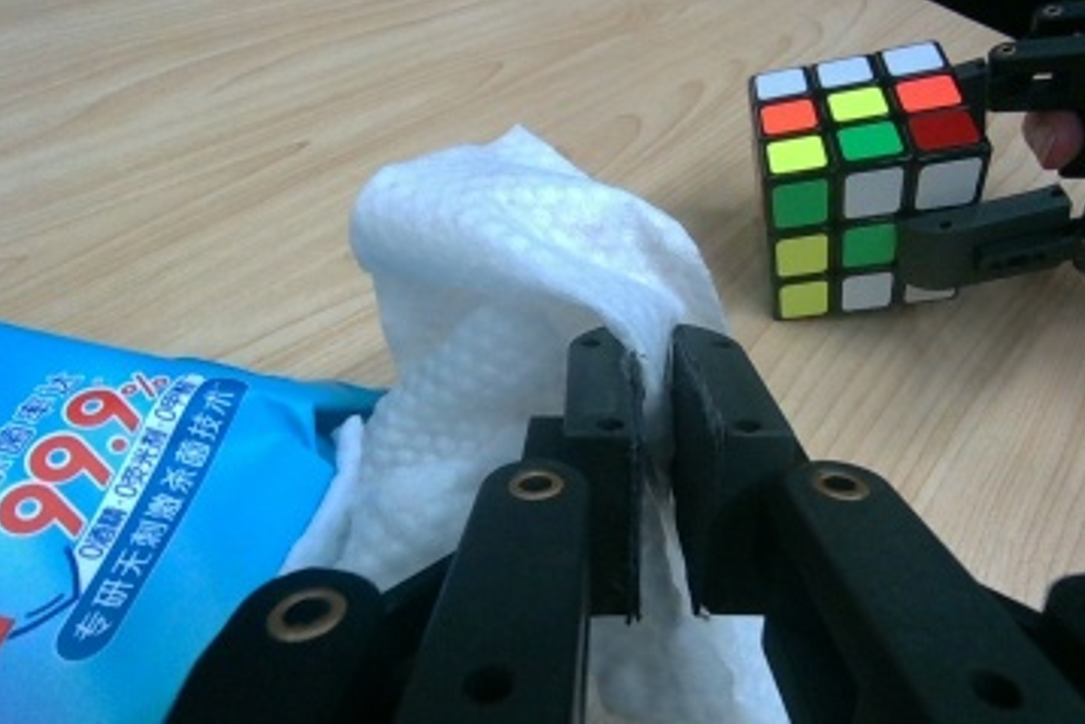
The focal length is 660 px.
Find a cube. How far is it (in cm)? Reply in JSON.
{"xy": [862, 168], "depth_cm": 17.2}
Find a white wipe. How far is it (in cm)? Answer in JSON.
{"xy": [531, 271], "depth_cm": 11.2}
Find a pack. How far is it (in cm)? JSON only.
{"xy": [89, 498], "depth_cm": 8.4}
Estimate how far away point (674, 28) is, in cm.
33.3
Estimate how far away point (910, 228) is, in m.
0.175
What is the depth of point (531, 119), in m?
0.264
